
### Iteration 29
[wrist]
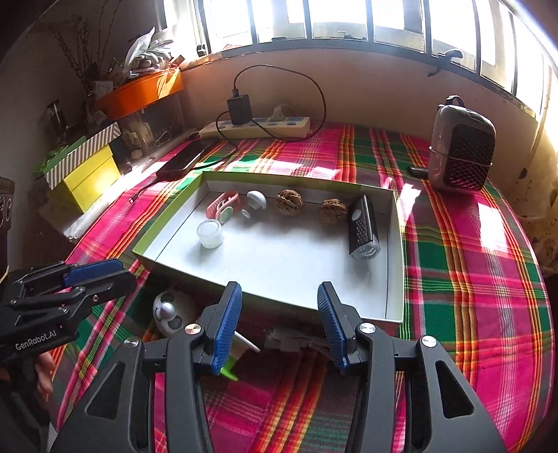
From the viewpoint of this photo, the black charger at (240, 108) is 413mm away.
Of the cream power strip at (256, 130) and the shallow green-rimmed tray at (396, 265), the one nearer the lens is the shallow green-rimmed tray.
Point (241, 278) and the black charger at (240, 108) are 392mm apart.

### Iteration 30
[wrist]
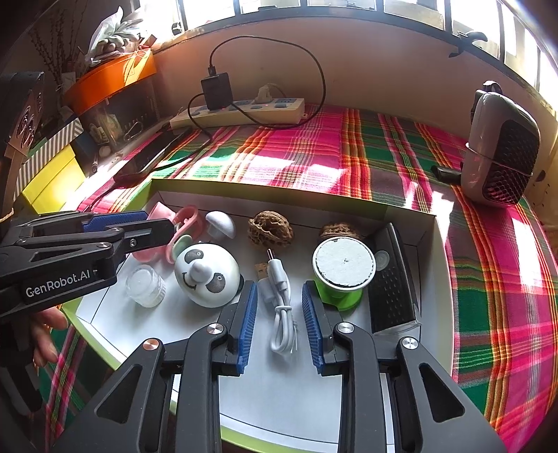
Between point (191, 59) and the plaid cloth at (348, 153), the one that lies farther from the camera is point (191, 59).
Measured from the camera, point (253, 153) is 243mm away.
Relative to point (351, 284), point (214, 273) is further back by 27mm.
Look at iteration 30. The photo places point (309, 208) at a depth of 148mm.
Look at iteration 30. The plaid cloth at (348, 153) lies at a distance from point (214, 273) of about 208mm.
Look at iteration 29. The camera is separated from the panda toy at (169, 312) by 150mm.
